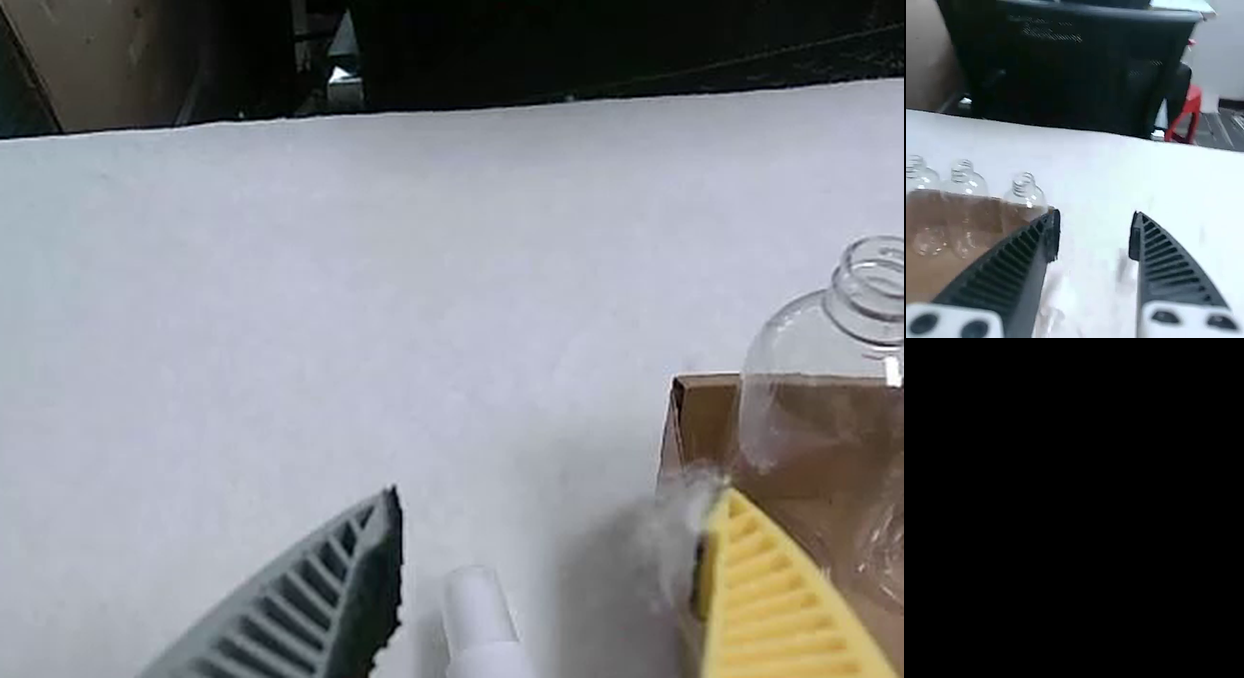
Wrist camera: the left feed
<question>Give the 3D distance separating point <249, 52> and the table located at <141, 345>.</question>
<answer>~0.870 m</answer>
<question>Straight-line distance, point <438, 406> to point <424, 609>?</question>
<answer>Roughly 0.067 m.</answer>
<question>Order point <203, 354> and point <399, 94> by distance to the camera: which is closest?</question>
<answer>Pretty sure it's point <203, 354>.</answer>
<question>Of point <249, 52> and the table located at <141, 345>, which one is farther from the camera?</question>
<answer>Looks like point <249, 52>.</answer>
